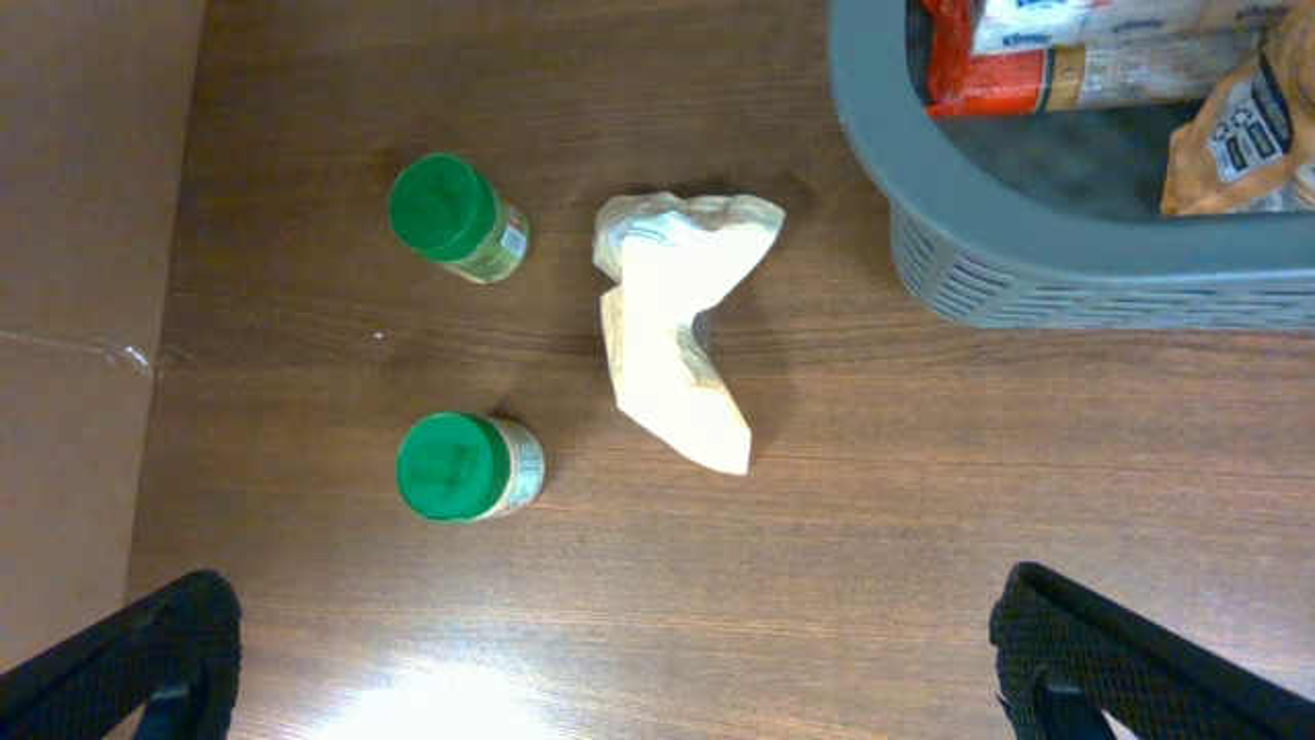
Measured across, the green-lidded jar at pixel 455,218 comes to 61mm.
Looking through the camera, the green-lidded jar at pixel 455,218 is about 425mm away.
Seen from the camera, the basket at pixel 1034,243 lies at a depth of 173mm.
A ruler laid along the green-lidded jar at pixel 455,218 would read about 94mm.
